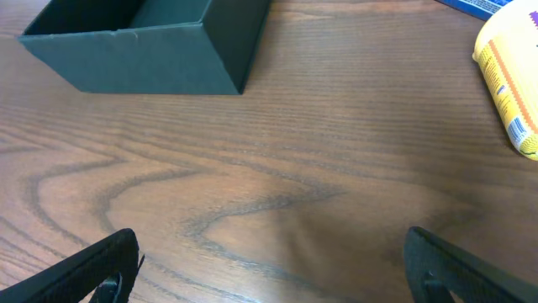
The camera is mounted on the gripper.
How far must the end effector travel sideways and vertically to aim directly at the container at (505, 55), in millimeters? Right: 143 mm / up: 56 mm
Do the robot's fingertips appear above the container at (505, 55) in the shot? No
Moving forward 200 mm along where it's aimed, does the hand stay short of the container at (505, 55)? No
